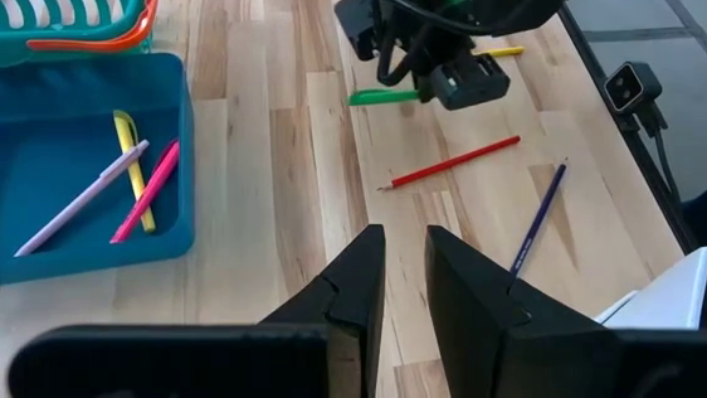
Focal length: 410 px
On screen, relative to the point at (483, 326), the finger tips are higher.
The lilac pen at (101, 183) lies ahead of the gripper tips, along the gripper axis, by 24 cm.
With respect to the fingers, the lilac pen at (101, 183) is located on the left.
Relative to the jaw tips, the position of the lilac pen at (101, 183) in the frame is higher.
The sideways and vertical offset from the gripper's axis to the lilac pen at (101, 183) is 26 cm to the left and 8 cm down.
